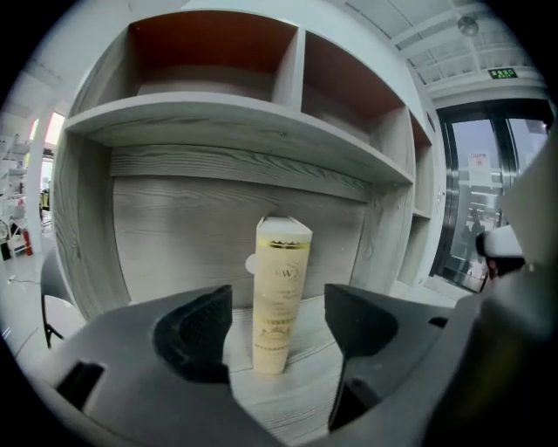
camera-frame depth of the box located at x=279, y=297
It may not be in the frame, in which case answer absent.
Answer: Looks like 0.096 m.
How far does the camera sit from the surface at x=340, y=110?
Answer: About 0.254 m.
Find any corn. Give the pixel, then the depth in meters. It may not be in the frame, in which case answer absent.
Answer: absent
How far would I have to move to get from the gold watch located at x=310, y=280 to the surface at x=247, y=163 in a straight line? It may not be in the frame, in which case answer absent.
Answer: absent
